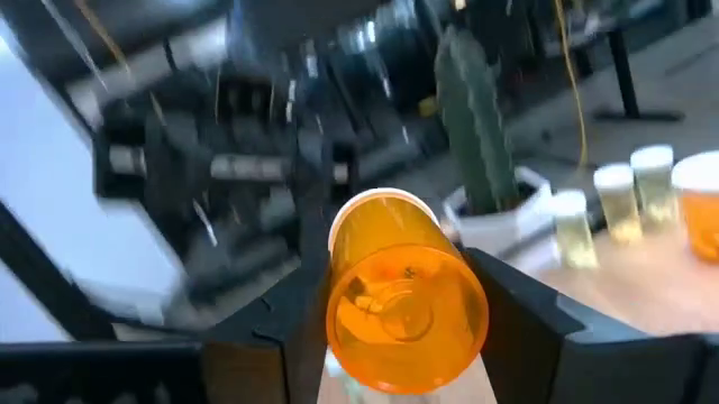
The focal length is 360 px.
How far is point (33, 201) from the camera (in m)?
2.679
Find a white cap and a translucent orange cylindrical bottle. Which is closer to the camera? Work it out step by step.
White cap: pixel (612, 175), depth ≈ 28.8 cm
Translucent orange cylindrical bottle: pixel (408, 310), depth ≈ 9.1 cm
Compare the depths: 9.1 < 28.8
Answer: translucent orange cylindrical bottle
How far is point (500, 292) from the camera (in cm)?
7.9
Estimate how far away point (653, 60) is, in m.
3.563
